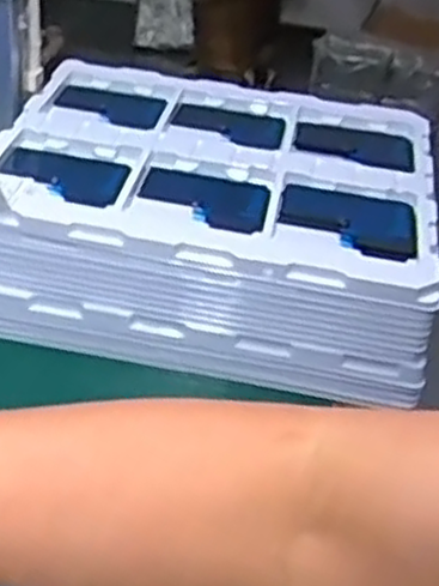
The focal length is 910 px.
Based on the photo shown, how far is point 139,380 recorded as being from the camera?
61.9cm

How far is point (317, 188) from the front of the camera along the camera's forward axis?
662 mm

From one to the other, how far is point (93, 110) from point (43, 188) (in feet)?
0.508

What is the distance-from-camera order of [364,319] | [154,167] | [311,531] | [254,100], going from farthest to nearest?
[254,100] > [154,167] > [364,319] > [311,531]

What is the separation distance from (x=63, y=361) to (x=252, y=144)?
8.82 inches

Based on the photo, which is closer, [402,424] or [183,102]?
[402,424]

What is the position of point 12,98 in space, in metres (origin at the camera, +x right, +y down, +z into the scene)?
(-0.174, -0.163, 0.756)

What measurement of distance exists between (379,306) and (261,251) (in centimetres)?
8.0

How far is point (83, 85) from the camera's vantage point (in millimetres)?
783

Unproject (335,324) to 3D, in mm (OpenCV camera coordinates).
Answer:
(73, 20, 579)

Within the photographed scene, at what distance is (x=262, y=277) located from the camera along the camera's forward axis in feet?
1.873

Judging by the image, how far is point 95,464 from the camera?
326mm

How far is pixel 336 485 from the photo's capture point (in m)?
0.323

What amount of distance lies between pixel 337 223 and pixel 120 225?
14.9cm

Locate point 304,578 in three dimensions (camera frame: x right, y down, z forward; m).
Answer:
(0.031, 0.104, 0.331)

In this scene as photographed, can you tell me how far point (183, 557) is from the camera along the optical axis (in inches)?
13.09

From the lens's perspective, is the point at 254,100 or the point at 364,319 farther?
the point at 254,100

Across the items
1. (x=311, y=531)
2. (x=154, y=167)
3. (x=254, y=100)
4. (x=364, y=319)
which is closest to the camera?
(x=311, y=531)

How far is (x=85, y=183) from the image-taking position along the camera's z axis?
2.246 feet

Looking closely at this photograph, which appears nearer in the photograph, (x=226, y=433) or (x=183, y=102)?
(x=226, y=433)

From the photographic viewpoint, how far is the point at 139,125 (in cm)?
71.6

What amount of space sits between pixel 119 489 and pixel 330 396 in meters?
0.296

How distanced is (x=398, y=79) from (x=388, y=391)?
7.010 ft
